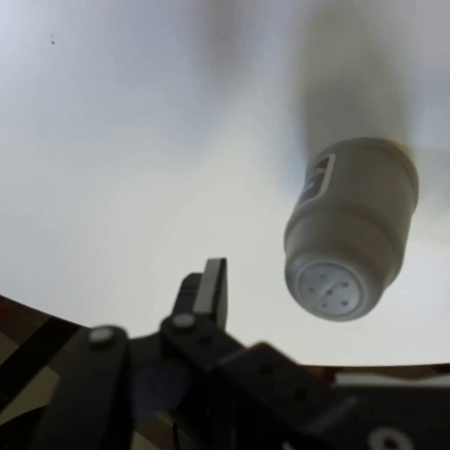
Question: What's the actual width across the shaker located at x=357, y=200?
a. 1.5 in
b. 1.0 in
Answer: a.

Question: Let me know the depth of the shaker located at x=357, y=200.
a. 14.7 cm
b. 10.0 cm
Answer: a.

